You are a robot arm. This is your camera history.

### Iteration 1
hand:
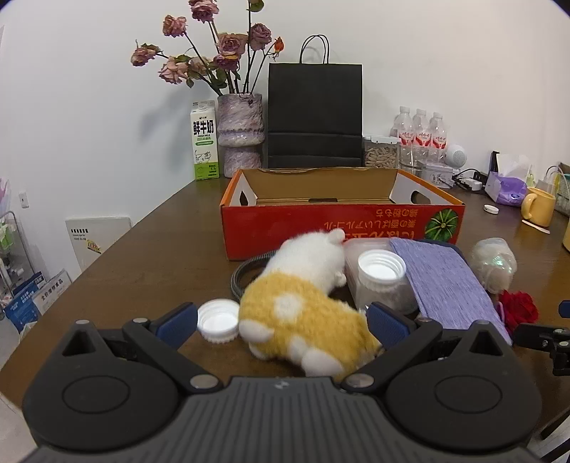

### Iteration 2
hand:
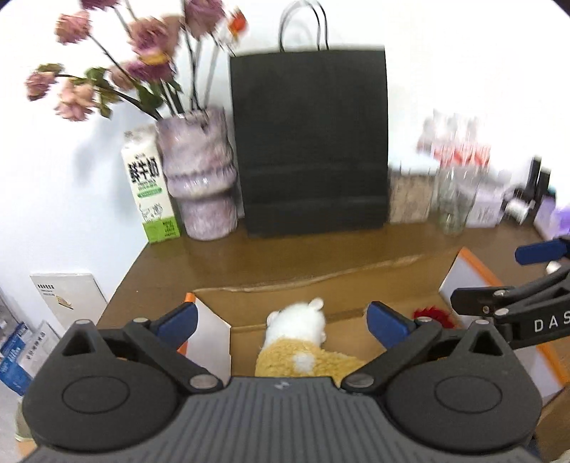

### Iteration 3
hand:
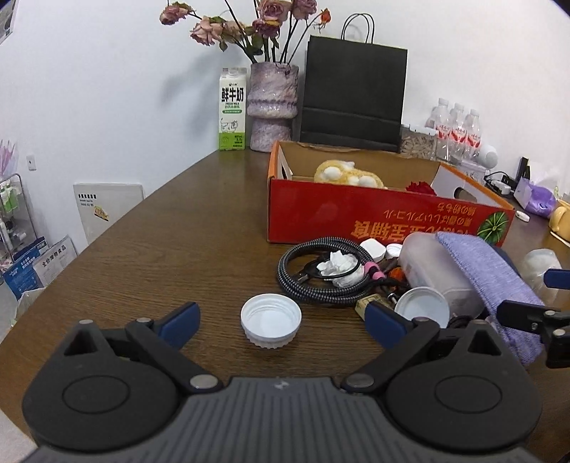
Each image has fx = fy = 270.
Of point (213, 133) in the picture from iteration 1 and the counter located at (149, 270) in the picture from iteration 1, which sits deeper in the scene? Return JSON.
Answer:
{"answer": "point (213, 133) in the picture from iteration 1"}
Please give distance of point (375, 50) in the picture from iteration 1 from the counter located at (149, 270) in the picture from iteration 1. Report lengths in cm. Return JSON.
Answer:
{"answer_cm": 83.8}
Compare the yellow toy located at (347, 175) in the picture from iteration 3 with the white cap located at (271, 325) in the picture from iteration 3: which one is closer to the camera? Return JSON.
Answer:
{"answer": "white cap"}
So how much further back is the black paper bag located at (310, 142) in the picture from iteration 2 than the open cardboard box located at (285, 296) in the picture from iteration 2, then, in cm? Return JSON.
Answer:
{"answer_cm": 12.8}
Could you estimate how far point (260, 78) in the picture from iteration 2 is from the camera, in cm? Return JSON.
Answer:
{"answer_cm": 36.3}
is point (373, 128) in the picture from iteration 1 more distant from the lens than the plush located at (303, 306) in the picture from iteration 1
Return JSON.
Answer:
{"answer": true}
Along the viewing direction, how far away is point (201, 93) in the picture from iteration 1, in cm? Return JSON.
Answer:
{"answer_cm": 73.0}
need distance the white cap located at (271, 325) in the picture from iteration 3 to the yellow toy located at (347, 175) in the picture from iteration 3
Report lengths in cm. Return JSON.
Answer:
{"answer_cm": 25.9}
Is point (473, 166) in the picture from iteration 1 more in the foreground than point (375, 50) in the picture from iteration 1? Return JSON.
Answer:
{"answer": false}
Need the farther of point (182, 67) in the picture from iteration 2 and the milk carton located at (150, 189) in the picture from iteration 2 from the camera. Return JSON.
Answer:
{"answer": "milk carton located at (150, 189) in the picture from iteration 2"}
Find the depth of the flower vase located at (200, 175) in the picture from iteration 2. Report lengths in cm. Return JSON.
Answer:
{"answer_cm": 42.3}
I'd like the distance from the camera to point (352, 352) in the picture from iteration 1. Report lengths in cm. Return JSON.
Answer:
{"answer_cm": 14.4}
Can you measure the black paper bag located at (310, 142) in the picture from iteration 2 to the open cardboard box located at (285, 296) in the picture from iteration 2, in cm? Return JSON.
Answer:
{"answer_cm": 25.5}
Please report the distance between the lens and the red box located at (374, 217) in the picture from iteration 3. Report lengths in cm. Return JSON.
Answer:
{"answer_cm": 26.2}
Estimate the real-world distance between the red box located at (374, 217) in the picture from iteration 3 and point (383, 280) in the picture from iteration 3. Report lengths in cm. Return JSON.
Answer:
{"answer_cm": 8.0}
